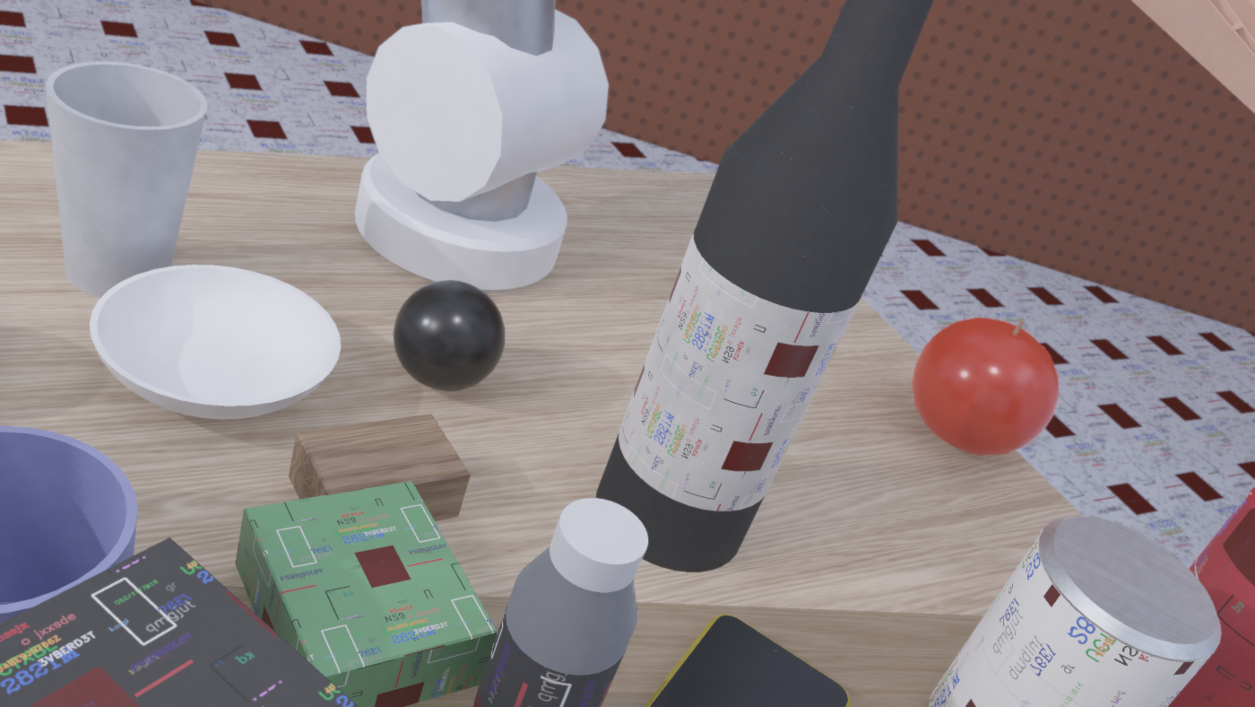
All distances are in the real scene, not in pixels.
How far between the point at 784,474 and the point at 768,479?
10.4cm

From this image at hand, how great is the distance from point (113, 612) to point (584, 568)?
0.463ft

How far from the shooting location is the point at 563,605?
0.369 m

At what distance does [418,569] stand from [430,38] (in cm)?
30.6

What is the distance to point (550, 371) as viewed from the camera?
63.4 centimetres

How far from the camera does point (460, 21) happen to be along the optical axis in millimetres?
620

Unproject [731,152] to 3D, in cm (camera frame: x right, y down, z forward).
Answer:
(4.2, -8.1, 45.7)

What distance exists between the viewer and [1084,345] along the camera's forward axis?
98.81 inches

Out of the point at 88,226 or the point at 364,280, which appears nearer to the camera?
the point at 88,226

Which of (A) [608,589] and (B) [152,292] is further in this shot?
(B) [152,292]

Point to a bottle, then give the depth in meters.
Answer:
[569, 613], 0.369 meters

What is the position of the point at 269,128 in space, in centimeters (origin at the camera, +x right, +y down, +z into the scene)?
(-69.5, -43.6, 221.3)

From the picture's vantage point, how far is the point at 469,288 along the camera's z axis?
1.879 feet

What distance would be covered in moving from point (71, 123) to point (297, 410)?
163mm

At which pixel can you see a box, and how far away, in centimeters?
[367, 594], 42.4 centimeters

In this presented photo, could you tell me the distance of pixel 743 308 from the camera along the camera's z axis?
45.7 centimetres

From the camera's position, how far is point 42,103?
6.687ft

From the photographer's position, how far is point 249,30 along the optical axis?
2561 mm

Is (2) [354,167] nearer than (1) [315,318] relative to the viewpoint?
No
